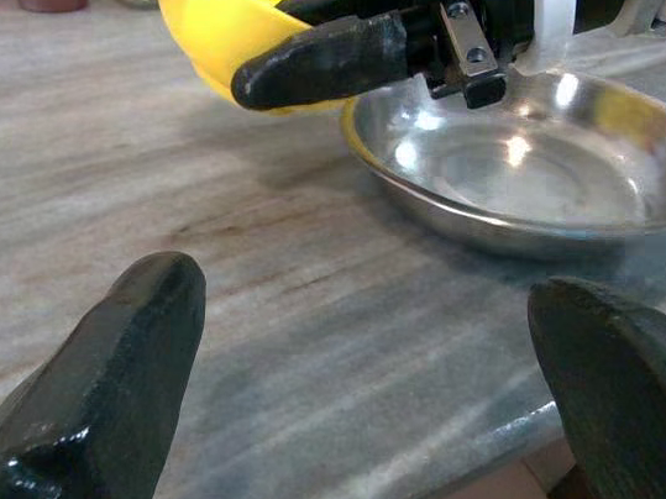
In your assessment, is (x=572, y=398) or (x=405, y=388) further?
(x=405, y=388)

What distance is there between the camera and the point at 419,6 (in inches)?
6.26

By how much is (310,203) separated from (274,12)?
8.0 cm

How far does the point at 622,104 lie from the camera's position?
24.7 cm

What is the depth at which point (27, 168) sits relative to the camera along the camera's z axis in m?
0.226

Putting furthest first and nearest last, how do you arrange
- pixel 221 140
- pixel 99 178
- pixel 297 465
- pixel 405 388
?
pixel 221 140 > pixel 99 178 > pixel 405 388 > pixel 297 465

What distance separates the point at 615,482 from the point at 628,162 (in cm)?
20.8

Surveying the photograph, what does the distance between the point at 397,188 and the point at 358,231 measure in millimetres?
28

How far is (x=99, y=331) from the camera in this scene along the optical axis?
69 millimetres

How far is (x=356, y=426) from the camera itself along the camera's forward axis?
141 mm

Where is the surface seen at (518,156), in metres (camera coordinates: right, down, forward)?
(0.095, -0.048, 0.255)

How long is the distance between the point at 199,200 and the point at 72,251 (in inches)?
2.14

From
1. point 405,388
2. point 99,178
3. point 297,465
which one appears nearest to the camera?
point 297,465

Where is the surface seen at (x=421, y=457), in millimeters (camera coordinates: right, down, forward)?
(24, 57, 137)

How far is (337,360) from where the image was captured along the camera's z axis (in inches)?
6.22

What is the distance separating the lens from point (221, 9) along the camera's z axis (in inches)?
6.73

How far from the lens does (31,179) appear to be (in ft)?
0.719

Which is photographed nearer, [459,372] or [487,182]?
[459,372]

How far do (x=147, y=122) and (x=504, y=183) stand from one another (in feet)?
0.612

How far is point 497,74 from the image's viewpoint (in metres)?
0.142

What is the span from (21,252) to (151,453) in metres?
0.144

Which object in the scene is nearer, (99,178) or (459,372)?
(459,372)

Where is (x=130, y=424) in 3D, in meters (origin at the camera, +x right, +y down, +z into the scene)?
(-0.027, 0.023, 0.065)
